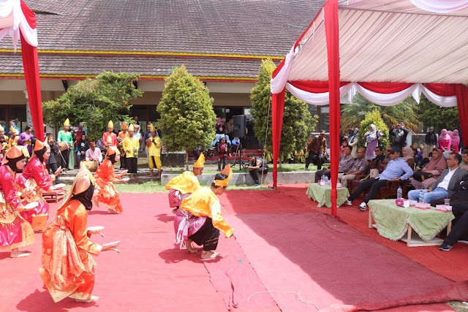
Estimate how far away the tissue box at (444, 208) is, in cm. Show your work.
Endpoints: (435, 208), (451, 208)
Actual span ≈ 22.6 cm
Apparent span = 451 − 435 = 16 px
Focal length ≈ 410 px
Distance = focal length × actual span ÷ apparent span = 410 × 22.6 ÷ 16 = 579.1 cm
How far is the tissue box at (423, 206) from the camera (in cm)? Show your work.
Endpoints: (415, 205), (430, 206)
Actual span ≈ 22.2 cm
Apparent span = √((430 − 415)² + (206 − 205)²) = 15 px
Distance = focal length × actual span ÷ apparent span = 410 × 22.2 ÷ 15 = 606.8 cm
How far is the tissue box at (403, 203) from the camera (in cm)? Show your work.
Endpoints: (395, 201), (409, 204)
Actual span ≈ 21.4 cm
Apparent span = √((409 − 395)² + (204 − 201)²) = 14 px
Distance = focal length × actual span ÷ apparent span = 410 × 21.4 ÷ 14 = 626.7 cm
